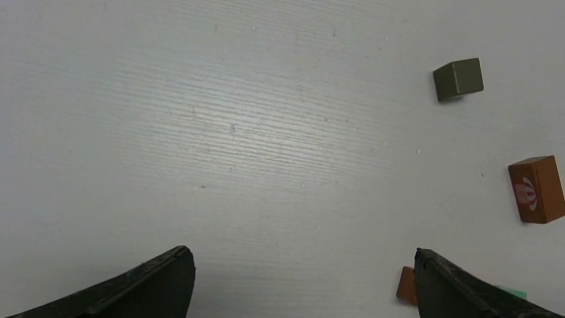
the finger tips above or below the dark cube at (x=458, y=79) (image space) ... Below.
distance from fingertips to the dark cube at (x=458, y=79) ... 26 cm.
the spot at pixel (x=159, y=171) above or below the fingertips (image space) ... Above.
